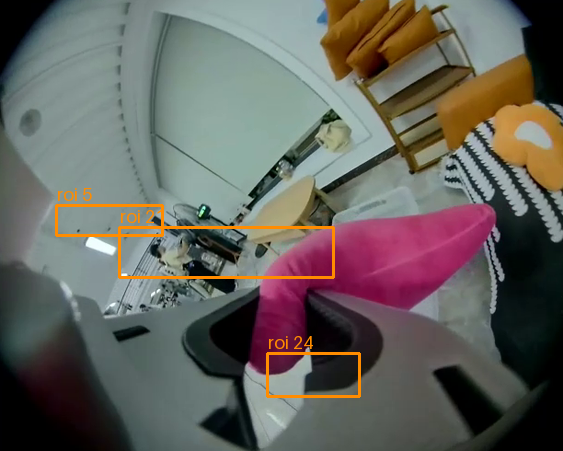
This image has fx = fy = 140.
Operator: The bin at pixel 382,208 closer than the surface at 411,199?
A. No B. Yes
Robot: A. No
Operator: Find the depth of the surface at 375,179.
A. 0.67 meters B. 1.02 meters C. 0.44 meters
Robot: B. 1.02 meters
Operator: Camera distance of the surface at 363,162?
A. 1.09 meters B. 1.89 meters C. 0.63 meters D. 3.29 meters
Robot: A. 1.09 meters
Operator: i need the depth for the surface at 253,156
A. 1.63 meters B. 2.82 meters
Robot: A. 1.63 meters
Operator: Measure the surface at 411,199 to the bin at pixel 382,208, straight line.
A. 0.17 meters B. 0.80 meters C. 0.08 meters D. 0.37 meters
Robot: A. 0.17 meters
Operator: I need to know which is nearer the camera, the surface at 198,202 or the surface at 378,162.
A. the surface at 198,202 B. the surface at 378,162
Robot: B. the surface at 378,162
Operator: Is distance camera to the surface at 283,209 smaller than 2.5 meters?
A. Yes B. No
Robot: A. Yes
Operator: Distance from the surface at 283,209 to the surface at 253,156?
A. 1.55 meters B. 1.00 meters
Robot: B. 1.00 meters
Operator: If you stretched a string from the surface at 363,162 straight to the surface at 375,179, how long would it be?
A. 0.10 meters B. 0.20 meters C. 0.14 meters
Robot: B. 0.20 meters
